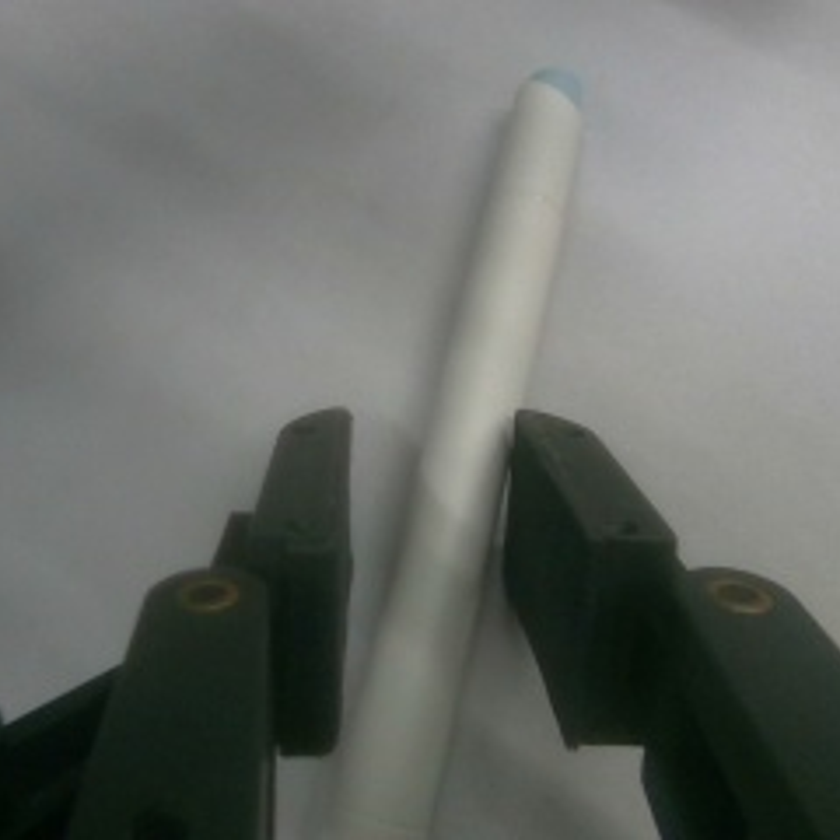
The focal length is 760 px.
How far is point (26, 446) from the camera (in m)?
0.113
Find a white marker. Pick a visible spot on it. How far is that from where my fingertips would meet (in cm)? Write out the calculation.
Where the fingertips would meet: pixel (422, 478), depth ≈ 11.2 cm
White marker: pixel (498, 369), depth ≈ 9.7 cm
Forward = object depth - fingertip depth = 9.7 - 11.2 = -1.5 cm
Right of the fingertips ≈ 0.9 cm
Down from the fingertips ≈ -1.5 cm
Distance = √(forward² + right² + down²) = √((-1.5)² + 0.9² + (-1.5)²) = 2.3 cm
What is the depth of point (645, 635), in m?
0.070
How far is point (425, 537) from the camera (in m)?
0.091
